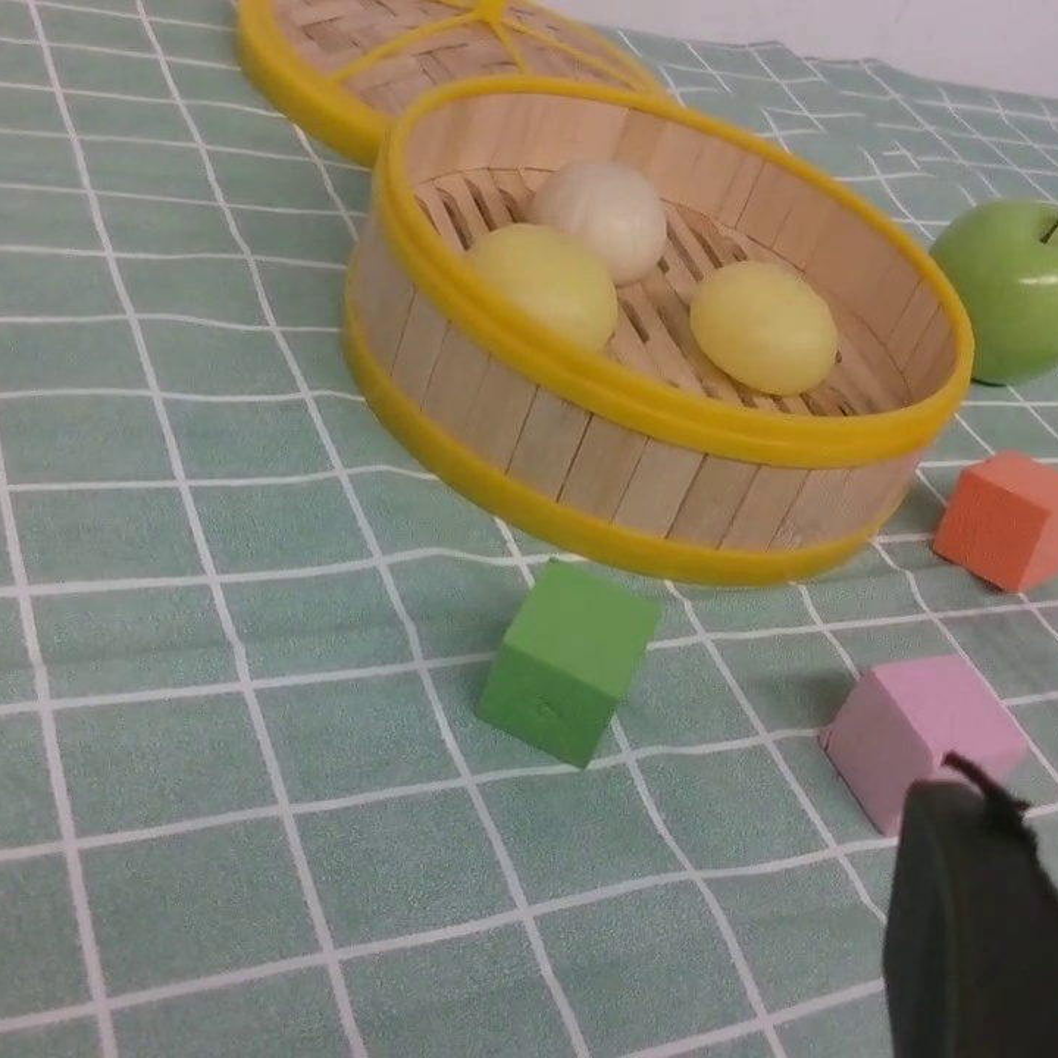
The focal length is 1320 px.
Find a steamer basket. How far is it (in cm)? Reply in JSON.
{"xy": [703, 482], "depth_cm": 39.8}
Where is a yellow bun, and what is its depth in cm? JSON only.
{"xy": [761, 321], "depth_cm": 46.2}
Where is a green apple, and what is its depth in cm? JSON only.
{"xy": [1023, 259], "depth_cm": 54.0}
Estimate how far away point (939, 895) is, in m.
0.10
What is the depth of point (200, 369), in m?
0.42
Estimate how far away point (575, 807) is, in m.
0.34
